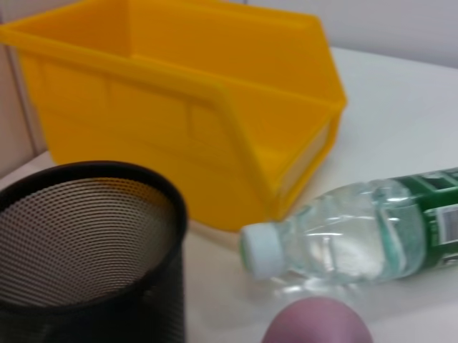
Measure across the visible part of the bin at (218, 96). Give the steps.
Real size ≈ 23.5 cm
Edge pixels: (28, 86), (336, 133)
Size in pixels = √((336 - 28)² + (133 - 86)²) = 312 px
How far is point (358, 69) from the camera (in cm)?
54.7
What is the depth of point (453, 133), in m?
0.422
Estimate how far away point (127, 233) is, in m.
0.210
